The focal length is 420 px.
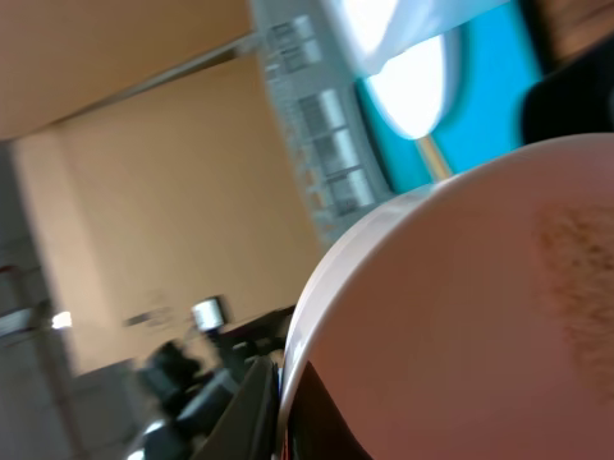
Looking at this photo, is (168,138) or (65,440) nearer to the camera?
(168,138)

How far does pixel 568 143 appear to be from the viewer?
8.9cm

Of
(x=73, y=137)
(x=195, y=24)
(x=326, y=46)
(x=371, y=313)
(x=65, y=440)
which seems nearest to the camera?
(x=371, y=313)

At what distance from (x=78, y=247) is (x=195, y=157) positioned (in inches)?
17.62

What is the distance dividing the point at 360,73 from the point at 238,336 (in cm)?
35.0

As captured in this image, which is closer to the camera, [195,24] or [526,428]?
[526,428]

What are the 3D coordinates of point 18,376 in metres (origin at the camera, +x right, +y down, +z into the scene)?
(-1.925, 0.978, 2.636)

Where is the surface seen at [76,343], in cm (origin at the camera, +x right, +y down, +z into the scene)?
(-71.5, 35.1, 123.8)

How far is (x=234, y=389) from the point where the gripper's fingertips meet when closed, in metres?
0.453

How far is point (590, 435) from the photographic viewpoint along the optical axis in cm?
12.3

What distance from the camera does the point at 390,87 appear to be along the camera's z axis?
41.4 centimetres

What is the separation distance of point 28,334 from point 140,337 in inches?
77.06

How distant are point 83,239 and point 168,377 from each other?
2.756 feet

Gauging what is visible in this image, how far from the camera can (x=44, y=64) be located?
2.399ft

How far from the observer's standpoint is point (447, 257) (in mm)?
112

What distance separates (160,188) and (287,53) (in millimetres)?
791

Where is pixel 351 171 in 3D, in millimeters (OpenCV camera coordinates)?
(54, -73, 521)

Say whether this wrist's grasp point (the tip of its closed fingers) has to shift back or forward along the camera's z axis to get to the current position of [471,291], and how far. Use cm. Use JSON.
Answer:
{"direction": "forward", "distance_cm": 2.3}

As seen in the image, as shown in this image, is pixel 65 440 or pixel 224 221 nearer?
pixel 224 221

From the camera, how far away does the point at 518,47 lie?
0.767 ft

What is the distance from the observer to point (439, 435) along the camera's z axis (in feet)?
0.412

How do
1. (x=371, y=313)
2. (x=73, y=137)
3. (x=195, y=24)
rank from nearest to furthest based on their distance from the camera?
(x=371, y=313) → (x=195, y=24) → (x=73, y=137)

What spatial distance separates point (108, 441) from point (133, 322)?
6.790 ft

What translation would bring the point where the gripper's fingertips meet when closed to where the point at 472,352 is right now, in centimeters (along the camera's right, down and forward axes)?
(5.4, 0.1, 2.9)

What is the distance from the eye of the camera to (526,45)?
0.225 m

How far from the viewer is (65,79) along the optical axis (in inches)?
32.12

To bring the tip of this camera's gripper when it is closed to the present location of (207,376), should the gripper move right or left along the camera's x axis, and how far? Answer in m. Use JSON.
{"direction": "left", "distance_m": 0.123}
